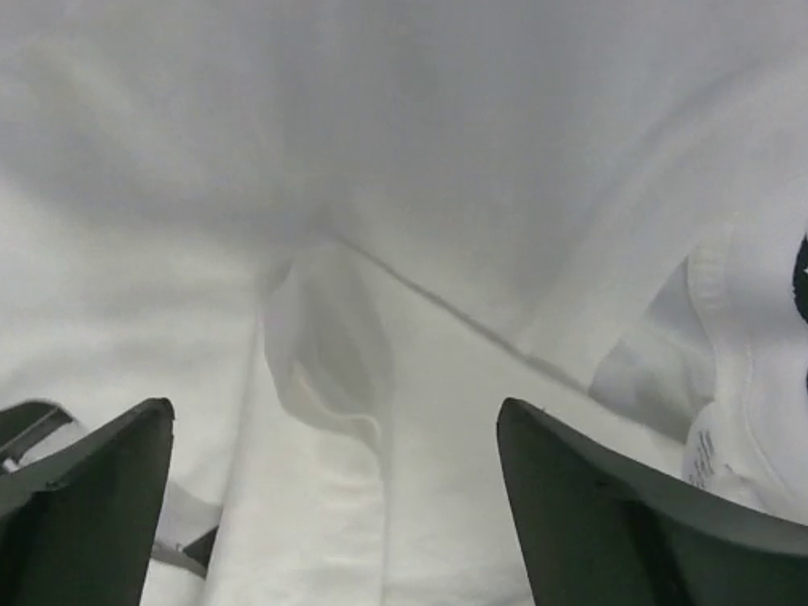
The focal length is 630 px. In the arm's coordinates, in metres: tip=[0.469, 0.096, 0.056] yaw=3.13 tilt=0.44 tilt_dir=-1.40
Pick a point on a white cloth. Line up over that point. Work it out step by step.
White cloth: pixel (90, 143)
Spot straight below the gripper: (347, 335)
Gap right in the picture ≈ -0.069 m
Gap up in the picture ≈ 0.056 m
Picture right, in the arm's axes = (cos(yaw), sin(yaw)) = (cos(3.13), sin(3.13)) = (-1.000, 0.012)
Picture up, in the arm's axes = (-sin(yaw), cos(yaw)) = (-0.012, -1.000)
Move = gap right × picture right + gap up × picture up = -0.069 × (-1.000, 0.012) + 0.056 × (-0.012, -1.000) = (0.068, -0.057) m
Goal = tip + move = (0.469, 0.096) + (0.068, -0.057) = (0.537, 0.039) m
Distance to move = √(0.068² + (-0.057)²) = 0.089 m
Lined up before the move (within 0.02 m)? 0.089 ≥ 0.02, so no
